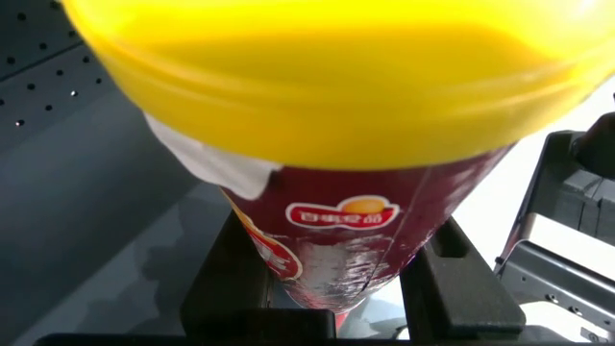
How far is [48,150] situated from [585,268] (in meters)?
0.56

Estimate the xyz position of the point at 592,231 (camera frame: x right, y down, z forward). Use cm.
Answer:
(35.3, 6.8, 38.8)

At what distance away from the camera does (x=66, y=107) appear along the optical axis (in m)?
0.29

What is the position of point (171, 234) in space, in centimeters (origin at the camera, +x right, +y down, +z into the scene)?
(-10.7, 4.5, 24.4)

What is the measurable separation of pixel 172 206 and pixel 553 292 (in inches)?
16.86

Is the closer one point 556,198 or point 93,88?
point 93,88

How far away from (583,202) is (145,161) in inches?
21.01

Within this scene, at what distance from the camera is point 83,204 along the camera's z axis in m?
0.25

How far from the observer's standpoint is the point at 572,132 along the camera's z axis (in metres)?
0.50

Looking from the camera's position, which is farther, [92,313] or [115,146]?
[115,146]

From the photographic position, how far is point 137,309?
0.697 ft

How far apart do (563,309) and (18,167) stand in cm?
55.8

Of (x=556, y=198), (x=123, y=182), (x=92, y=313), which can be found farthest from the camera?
(x=556, y=198)

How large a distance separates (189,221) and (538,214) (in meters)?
0.42

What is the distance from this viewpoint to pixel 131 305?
213mm

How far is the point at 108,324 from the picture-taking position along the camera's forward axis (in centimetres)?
20.5

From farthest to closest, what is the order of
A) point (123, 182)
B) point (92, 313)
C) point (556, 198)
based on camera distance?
point (556, 198), point (123, 182), point (92, 313)

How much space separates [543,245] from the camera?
1.230ft

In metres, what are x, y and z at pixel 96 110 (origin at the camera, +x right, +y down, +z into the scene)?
(-0.205, -0.064, 0.300)

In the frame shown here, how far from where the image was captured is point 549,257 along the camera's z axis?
370 millimetres

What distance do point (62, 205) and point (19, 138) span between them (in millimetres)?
81

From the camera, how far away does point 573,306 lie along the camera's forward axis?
0.35 meters

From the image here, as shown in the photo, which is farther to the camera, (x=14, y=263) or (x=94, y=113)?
(x=94, y=113)
